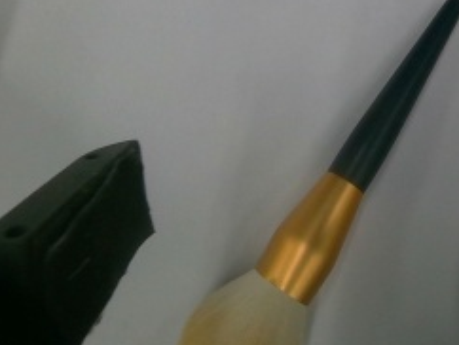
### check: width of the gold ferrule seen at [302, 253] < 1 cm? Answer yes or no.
No.

